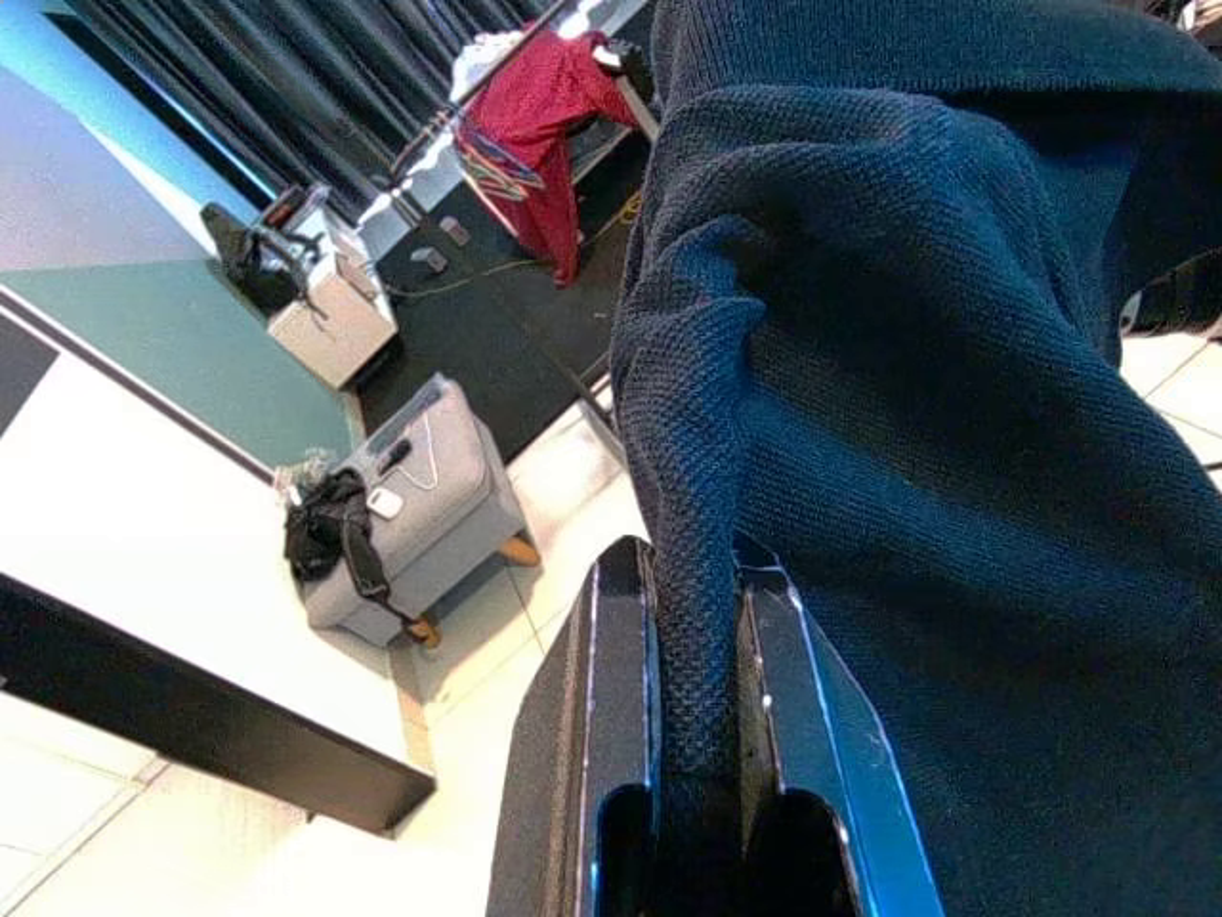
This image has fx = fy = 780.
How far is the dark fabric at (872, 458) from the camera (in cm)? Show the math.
Real size ~ 6.9 cm
Opposite edges: (631, 458), (1192, 458)
Size in pixels = 1192 - 631 = 561 px
Distance = focal length * real size / size in pixels = 780 * 6.9 / 561 = 9.6 cm
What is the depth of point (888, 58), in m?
0.113
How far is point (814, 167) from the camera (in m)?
0.094
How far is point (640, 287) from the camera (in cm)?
10.4
